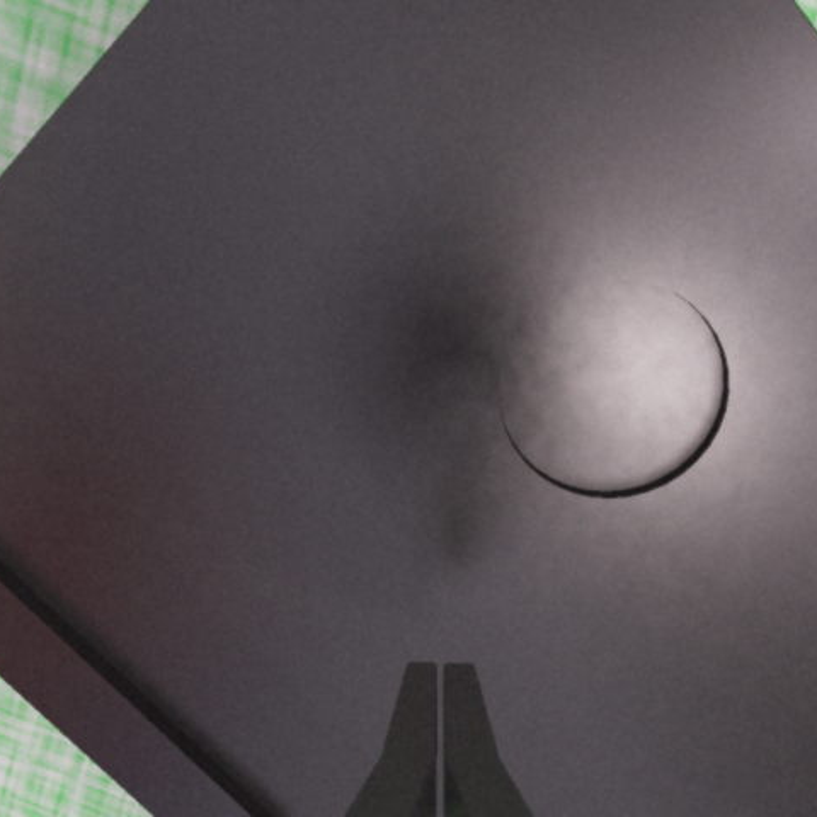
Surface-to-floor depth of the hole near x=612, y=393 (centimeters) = 0.3cm
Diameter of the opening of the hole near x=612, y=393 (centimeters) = 3.5cm
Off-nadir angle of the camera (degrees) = 16°
